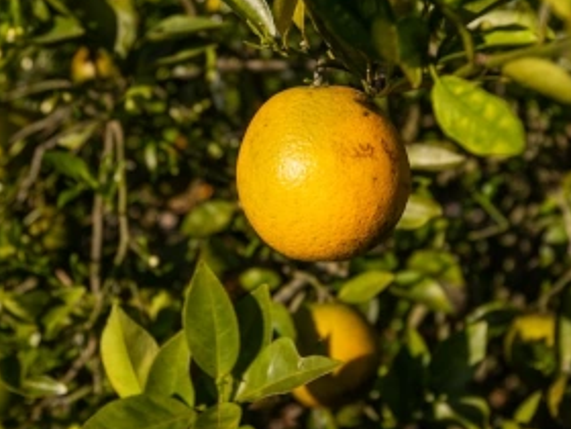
Quick check: the ripe orange near (323, 174) wider than 1.4 inches?
Yes

Guess how far the ripe orange near (323, 174) is from the lens. Answer in inches.
~14.3 inches

